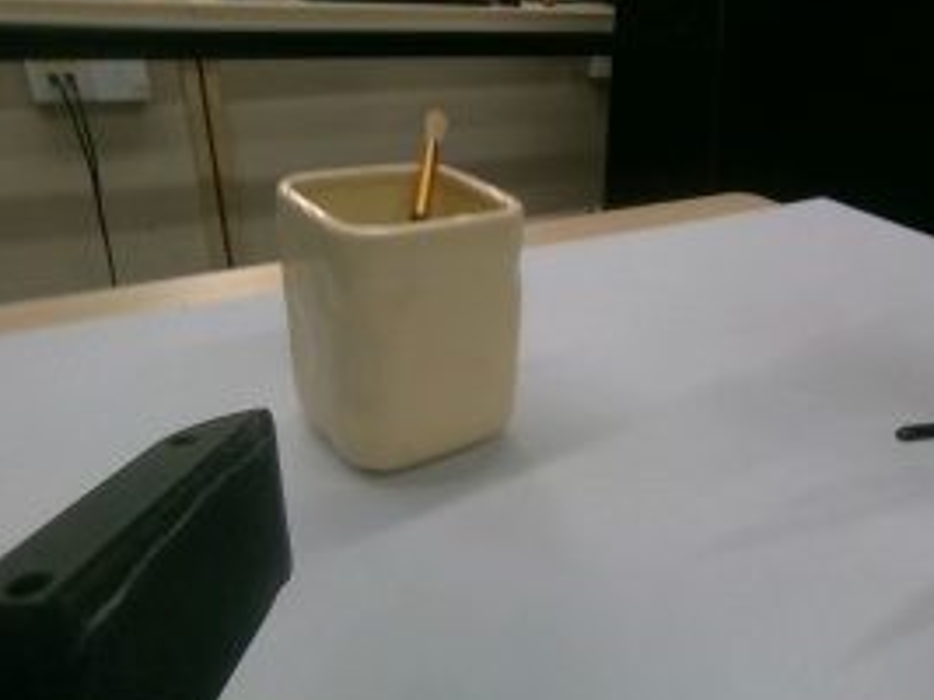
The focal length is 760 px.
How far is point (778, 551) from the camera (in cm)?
30.3
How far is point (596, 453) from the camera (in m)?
0.353
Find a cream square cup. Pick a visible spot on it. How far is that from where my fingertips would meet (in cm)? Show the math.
Where the fingertips would meet: pixel (641, 429), depth: about 11.2 cm
Cream square cup: pixel (397, 285), depth: about 27.8 cm
Ahead = object depth - fingertip depth = 27.8 - 11.2 = 16.6 cm
Right of the fingertips: about -7.4 cm
Down from the fingertips: about -4.3 cm
Distance = sqrt(ahead^2 + right^2 + down^2) = sqrt(16.6^2 + (-7.4)^2 + (-4.3)^2) = 18.7 cm
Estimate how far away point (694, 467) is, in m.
0.348
